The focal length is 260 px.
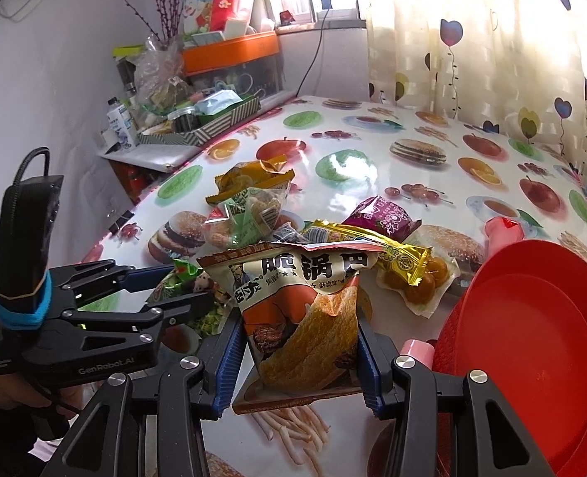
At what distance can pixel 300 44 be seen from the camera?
0.603m

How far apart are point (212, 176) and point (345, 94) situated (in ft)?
1.654

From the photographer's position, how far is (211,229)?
22.7cm

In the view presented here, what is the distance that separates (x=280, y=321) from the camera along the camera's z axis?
9.6 cm

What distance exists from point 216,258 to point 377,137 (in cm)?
38.7

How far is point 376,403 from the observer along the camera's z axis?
0.212 ft

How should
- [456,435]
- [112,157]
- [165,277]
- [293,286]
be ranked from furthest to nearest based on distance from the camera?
[112,157] → [165,277] → [293,286] → [456,435]

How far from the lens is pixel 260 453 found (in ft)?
0.432

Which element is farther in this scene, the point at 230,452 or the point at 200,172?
the point at 200,172

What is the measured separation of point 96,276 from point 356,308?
189 millimetres

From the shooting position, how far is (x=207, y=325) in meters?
0.180

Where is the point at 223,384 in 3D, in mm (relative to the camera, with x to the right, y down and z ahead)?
(-24, 49, 73)

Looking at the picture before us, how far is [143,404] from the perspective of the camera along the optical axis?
0.193 ft

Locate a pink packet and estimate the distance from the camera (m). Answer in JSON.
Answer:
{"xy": [504, 230], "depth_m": 0.184}

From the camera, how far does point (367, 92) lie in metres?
0.609

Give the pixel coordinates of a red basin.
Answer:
[545,338]

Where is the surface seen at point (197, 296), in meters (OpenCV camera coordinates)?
(-0.067, 0.040, 0.167)

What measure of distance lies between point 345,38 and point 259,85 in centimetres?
29.1

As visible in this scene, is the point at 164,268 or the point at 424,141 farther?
the point at 424,141
